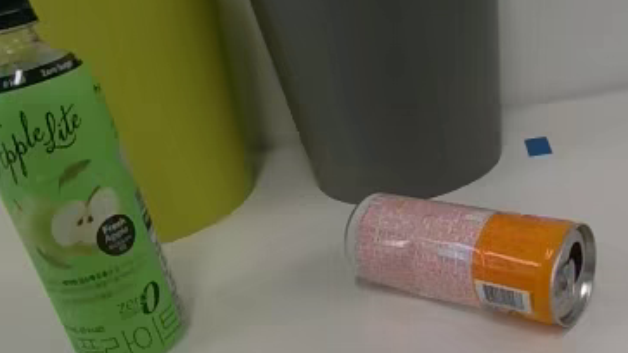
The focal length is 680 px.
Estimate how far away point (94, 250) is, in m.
0.341
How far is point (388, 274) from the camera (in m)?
0.382
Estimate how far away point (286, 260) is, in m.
0.458
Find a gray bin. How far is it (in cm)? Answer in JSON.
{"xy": [383, 19], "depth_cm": 43.7}
